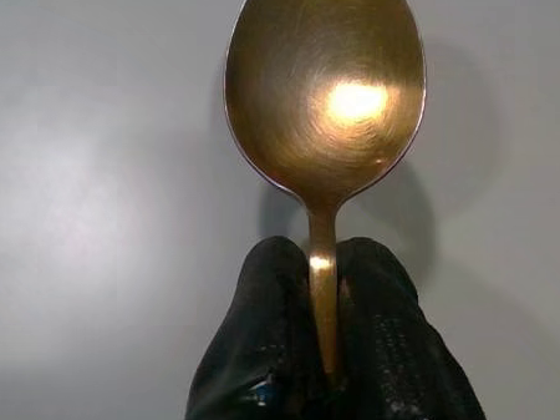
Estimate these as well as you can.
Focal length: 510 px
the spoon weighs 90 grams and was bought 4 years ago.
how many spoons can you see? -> there's just one spoon.
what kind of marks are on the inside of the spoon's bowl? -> fine curved scratches
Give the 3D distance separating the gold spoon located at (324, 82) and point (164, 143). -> Approximately 2.2 inches.
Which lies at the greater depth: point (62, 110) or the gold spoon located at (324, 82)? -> I'd go with point (62, 110).
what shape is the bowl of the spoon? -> oval, like an egg
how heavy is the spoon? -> the spoon weighs 90 grams.
